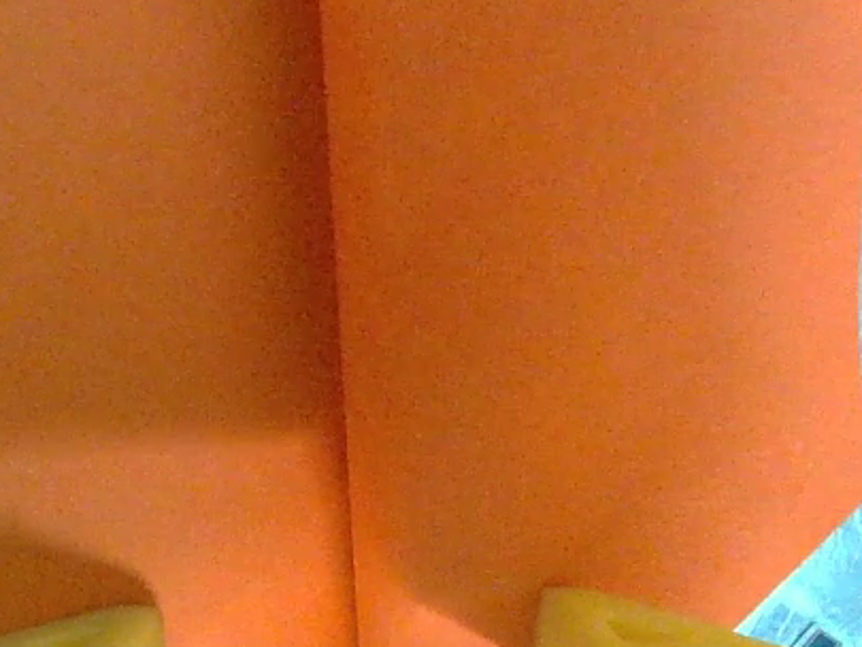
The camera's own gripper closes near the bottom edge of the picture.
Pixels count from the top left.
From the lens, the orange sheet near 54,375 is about 7.0cm away.
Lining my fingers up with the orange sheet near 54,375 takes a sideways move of 2.4cm to the left.
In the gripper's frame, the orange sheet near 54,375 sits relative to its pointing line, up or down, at 3.7cm up.
